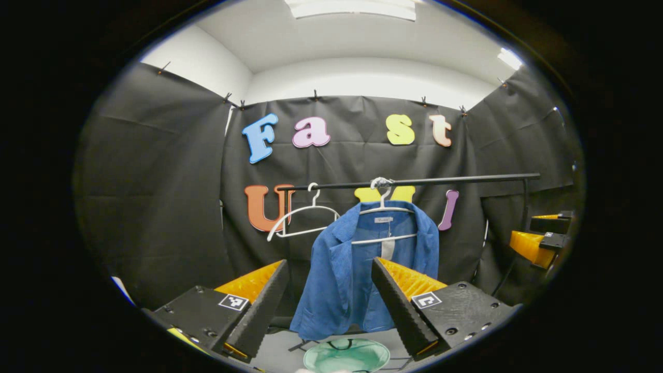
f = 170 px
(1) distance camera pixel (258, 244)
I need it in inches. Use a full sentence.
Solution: Pixel (258, 244) has a depth from the camera of 32.8 inches.
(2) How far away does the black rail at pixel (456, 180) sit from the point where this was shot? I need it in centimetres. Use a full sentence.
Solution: The black rail at pixel (456, 180) lies at roughly 29.7 centimetres from the camera.
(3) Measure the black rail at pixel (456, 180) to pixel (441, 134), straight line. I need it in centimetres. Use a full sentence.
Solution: The distance from the black rail at pixel (456, 180) to pixel (441, 134) is 75.6 centimetres.
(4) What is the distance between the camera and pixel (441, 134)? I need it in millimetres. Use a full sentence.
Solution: The depth of pixel (441, 134) is 813 millimetres.
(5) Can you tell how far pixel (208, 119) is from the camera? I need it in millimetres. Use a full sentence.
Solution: The depth of pixel (208, 119) is 731 millimetres.
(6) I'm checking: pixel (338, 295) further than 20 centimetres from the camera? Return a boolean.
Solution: true
